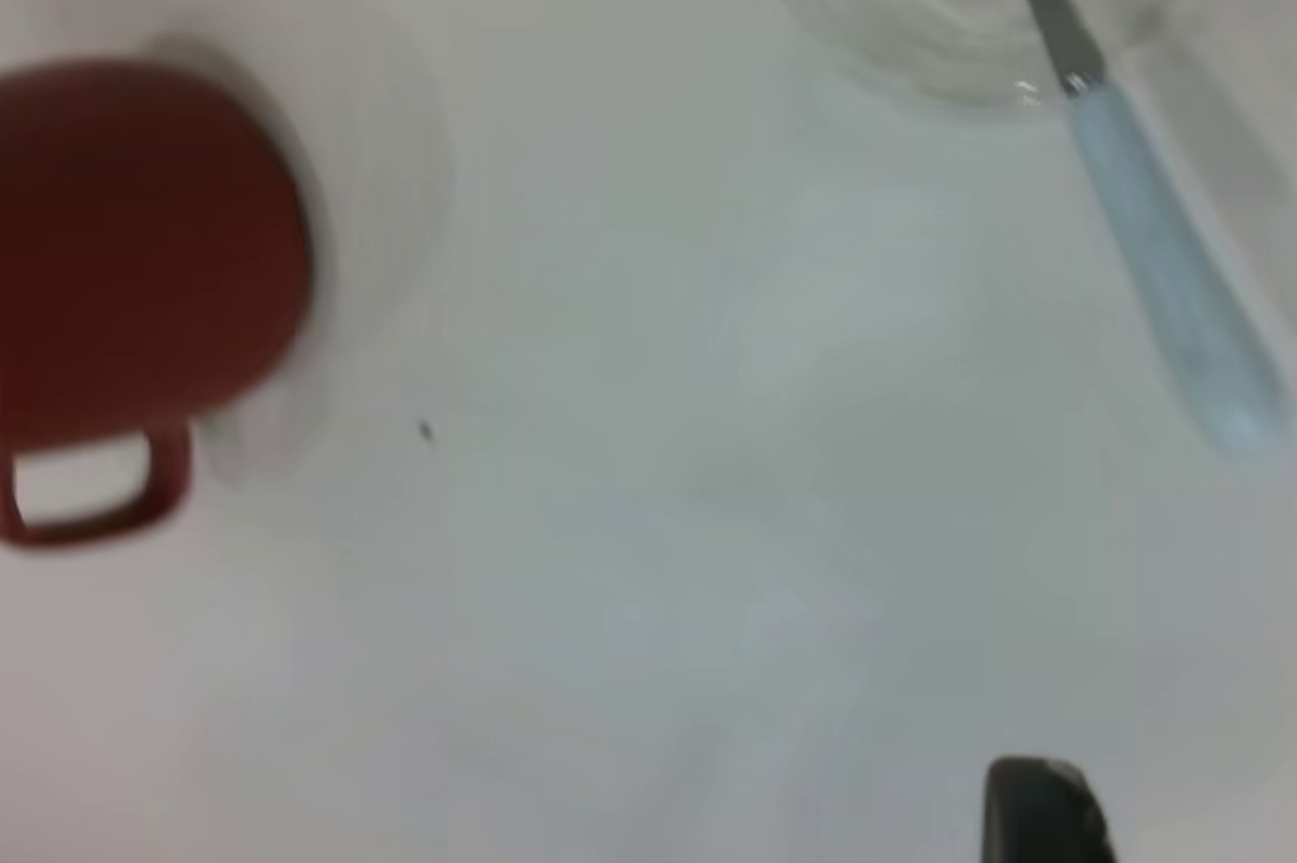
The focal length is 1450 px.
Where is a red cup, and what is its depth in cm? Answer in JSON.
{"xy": [149, 264], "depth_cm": 32.6}
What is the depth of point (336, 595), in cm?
42.0
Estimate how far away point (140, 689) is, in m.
0.496
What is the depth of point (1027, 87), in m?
0.256
